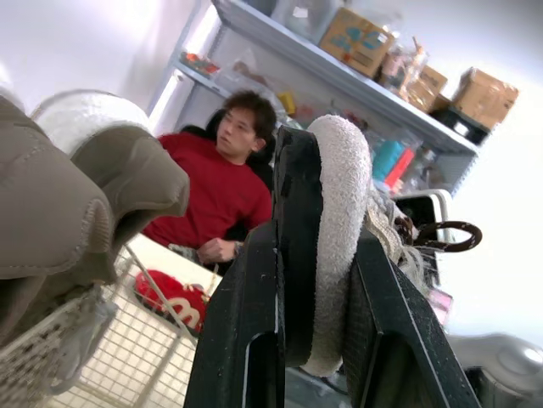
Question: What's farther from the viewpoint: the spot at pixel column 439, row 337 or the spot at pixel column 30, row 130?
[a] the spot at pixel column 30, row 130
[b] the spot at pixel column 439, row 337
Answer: [a] the spot at pixel column 30, row 130

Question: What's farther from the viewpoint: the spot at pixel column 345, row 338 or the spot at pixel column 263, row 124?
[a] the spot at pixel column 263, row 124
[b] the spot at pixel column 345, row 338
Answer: [a] the spot at pixel column 263, row 124

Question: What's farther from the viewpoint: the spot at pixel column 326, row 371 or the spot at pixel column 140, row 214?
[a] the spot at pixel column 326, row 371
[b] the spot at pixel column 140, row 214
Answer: [b] the spot at pixel column 140, row 214

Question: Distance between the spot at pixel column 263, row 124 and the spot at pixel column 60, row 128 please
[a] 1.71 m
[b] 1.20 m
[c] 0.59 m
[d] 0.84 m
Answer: [d] 0.84 m

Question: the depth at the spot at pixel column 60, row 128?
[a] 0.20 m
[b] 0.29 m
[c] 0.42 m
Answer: [a] 0.20 m

